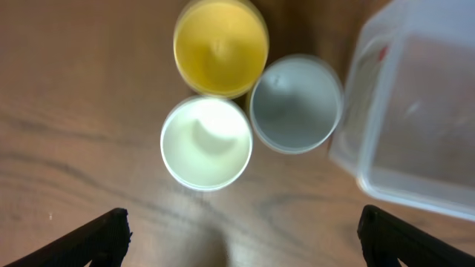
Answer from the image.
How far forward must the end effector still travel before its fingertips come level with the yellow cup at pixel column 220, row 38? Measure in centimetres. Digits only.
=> 20.4
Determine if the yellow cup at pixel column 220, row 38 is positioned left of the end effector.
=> Yes
